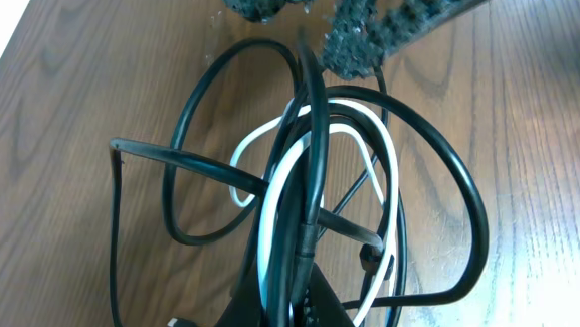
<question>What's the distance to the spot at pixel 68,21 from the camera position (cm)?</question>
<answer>45.0 cm</answer>
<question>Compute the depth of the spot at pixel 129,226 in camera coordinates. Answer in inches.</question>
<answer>12.8 in</answer>
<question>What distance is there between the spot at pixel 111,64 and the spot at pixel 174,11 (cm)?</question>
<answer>10.7 cm</answer>
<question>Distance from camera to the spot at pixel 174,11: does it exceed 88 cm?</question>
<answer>no</answer>
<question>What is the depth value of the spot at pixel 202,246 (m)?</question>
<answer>0.307 m</answer>
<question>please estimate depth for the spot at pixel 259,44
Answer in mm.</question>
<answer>381 mm</answer>
